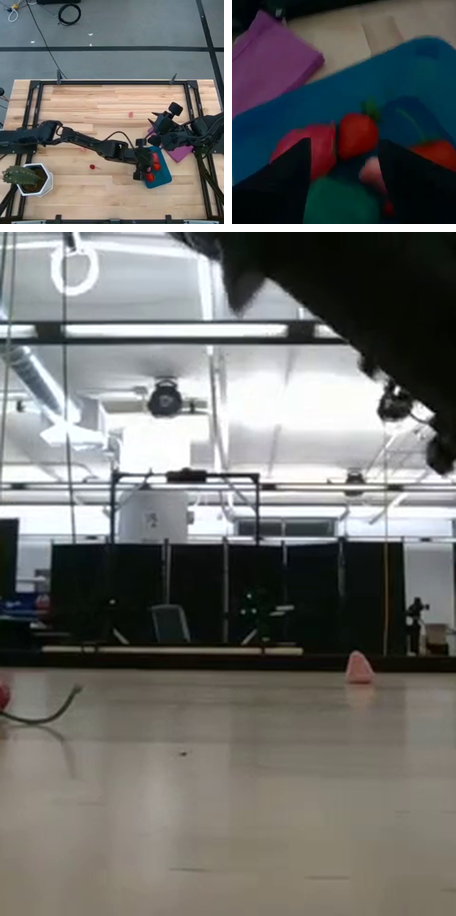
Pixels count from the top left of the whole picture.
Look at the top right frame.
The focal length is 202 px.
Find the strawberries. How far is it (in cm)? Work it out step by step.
Location: (358, 134)
Endpoints: (358, 113), (358, 155)
Size in pixels = 155 - 113 = 42 px
Actual size ~ 3.5 cm
Distance = focal length * actual size / size in pixels = 202 * 3.5 / 42 = 16.8 cm
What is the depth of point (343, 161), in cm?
17.2
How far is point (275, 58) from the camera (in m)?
0.256
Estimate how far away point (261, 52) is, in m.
0.264
